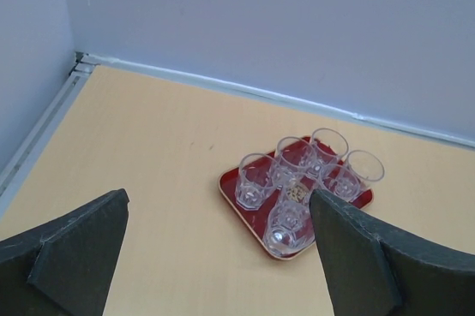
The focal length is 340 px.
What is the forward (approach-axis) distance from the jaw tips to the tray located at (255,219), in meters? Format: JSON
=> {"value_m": 0.16}
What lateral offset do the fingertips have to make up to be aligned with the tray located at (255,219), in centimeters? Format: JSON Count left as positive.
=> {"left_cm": -4}
